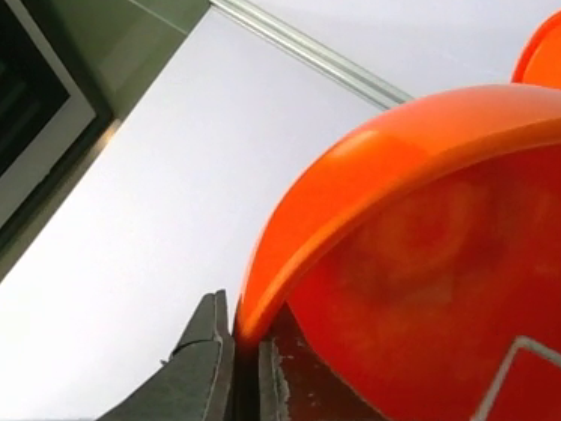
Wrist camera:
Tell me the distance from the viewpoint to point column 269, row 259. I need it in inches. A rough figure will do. The camera is 4 inches from point column 269, row 259.
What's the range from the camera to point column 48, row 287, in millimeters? 963 millimeters or so.
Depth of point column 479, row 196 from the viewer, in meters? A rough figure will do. The camera is 0.17 meters from point column 479, row 196.
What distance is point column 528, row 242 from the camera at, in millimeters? Depth: 170 millimeters.
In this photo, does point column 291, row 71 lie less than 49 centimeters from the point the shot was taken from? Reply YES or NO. NO
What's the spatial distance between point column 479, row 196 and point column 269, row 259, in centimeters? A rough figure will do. 7 centimeters or so.
